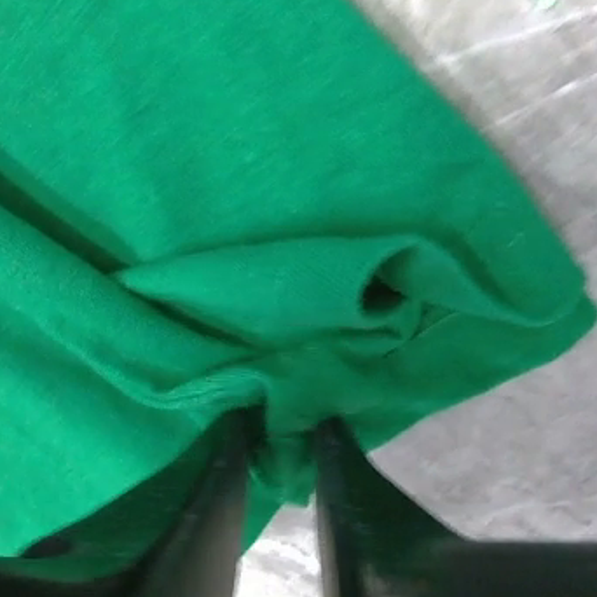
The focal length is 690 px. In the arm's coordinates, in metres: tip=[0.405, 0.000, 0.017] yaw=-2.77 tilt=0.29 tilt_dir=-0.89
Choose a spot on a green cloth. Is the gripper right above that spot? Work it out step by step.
Green cloth: at (86, 191)
Where the gripper would land: (279, 422)
Gap right in the picture: about -0.034 m
Gap up in the picture: about 0.052 m
Picture right, in the arm's axes = (cos(yaw), sin(yaw)) = (cos(-2.77), sin(-2.77)) = (-0.932, -0.363)
Picture up, in the arm's axes = (-sin(yaw), cos(yaw)) = (0.363, -0.932)
Move = gap right * picture right + gap up * picture up = -0.034 * (-0.932, -0.363) + 0.052 * (0.363, -0.932) = (0.051, -0.036) m
Goal = tip + move = (0.405, 0.000) + (0.051, -0.036) = (0.456, -0.036) m
Distance to move = sqrt(0.051^2 + (-0.036)^2) = 0.062 m
Lined up (within 0.02 m)? 0.062 >= 0.02, so no
